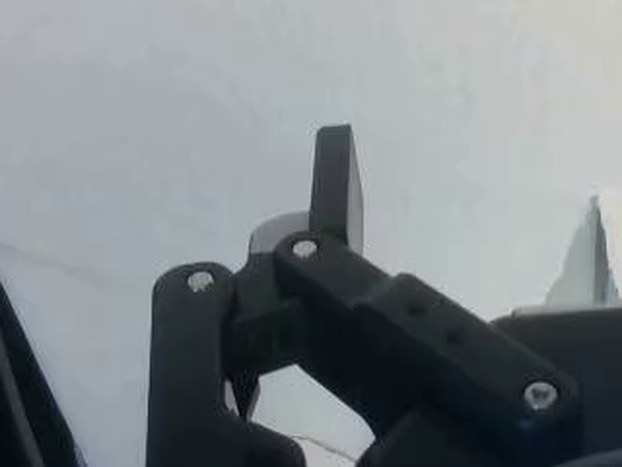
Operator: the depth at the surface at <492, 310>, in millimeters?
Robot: Approx. 754 mm.
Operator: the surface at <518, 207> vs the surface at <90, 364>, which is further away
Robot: The surface at <90, 364>.
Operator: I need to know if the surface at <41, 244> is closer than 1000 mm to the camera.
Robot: Yes.
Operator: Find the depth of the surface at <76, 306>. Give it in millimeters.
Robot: Approx. 786 mm.
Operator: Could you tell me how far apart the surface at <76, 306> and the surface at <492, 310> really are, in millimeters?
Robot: Approx. 270 mm.
